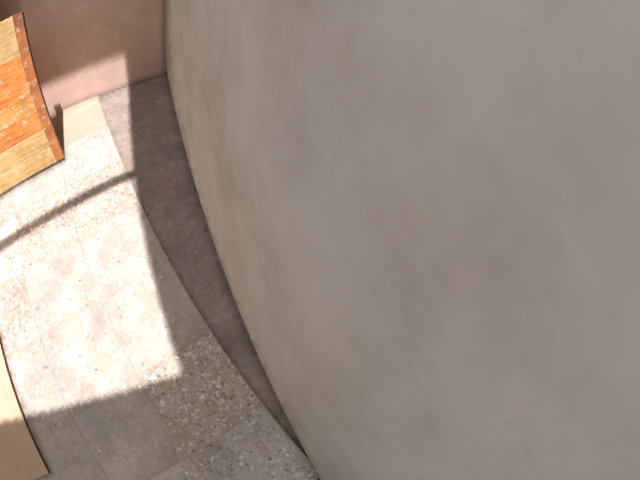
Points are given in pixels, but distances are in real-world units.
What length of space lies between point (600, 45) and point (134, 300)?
1181 millimetres

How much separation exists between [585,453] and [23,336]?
1394mm

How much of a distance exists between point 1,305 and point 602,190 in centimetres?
152.3

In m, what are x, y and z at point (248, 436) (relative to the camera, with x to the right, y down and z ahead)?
(-0.224, 0.615, 0.814)

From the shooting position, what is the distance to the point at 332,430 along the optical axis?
46.5 cm

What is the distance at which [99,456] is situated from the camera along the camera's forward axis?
0.629 m

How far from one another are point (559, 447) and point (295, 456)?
0.937 m

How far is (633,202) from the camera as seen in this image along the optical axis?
0.067 metres

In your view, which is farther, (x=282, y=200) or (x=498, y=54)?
(x=282, y=200)

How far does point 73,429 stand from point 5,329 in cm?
47.9

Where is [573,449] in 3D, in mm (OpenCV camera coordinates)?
(133, 110, 95)

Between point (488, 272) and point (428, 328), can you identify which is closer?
point (488, 272)

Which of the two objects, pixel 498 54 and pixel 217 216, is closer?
pixel 498 54

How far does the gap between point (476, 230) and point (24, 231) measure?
154.8 centimetres

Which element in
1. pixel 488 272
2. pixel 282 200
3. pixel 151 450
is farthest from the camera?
pixel 151 450

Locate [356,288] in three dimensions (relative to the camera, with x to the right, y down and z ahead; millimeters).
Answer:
(31, 41, 260)

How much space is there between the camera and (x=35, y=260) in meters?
0.864

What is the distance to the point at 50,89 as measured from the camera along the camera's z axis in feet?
3.634

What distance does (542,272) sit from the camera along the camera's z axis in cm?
10.9

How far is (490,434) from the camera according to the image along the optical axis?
0.151 m

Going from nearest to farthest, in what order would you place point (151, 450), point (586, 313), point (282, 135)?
1. point (586, 313)
2. point (282, 135)
3. point (151, 450)

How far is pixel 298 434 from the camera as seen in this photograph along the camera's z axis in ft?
2.679

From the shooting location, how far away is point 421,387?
0.210 meters
